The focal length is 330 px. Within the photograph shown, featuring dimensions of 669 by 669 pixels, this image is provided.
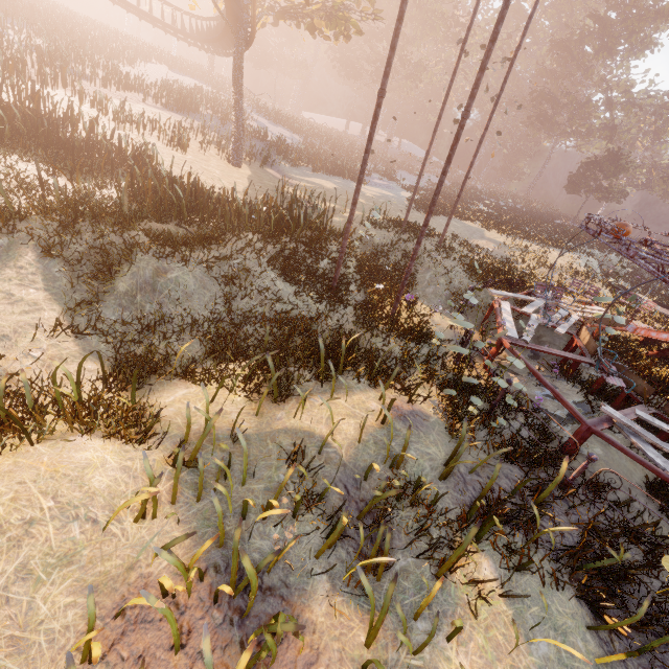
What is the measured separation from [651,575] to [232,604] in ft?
20.5

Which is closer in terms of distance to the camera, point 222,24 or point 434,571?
point 434,571

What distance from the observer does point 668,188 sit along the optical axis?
49.2m

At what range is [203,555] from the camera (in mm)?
4090

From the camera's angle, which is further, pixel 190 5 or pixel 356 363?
pixel 190 5

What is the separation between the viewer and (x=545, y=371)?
10.5 metres

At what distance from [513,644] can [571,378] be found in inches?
307

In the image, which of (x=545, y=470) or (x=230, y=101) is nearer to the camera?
(x=545, y=470)

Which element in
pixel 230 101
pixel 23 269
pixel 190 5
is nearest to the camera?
pixel 23 269

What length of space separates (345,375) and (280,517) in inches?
143

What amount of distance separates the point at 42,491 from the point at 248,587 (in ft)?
8.64

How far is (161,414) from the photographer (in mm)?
5215

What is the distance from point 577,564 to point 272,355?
6.76m

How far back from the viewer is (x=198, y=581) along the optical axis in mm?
3869

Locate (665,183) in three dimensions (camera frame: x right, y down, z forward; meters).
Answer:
(48.68, -22.23, 49.22)

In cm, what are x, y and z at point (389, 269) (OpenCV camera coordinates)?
(234, -278, 1424)

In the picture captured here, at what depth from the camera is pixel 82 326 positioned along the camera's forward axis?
281 inches

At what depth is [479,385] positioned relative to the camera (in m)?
8.41

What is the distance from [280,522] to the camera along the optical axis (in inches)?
176

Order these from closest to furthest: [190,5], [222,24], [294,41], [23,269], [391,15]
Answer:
[23,269], [190,5], [222,24], [391,15], [294,41]

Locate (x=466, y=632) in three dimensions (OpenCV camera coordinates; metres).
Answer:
(1.63, 3.67, 4.11)

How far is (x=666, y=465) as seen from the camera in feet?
20.2

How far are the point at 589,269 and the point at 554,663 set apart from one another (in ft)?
74.6
